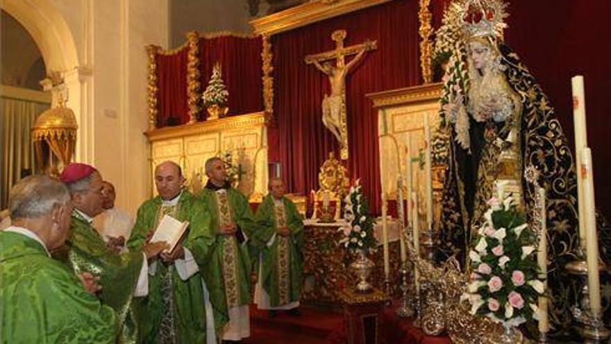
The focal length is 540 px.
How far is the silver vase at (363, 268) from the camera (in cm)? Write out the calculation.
Opposite edges: (363, 251), (360, 291)
True size ≈ 29.4 cm
Size in the image = sqrt((363 - 360)^2 + (291 - 251)^2) = 40 px
Distance = focal length * true size / size in the image = 540 * 29.4 / 40 = 396.9 cm
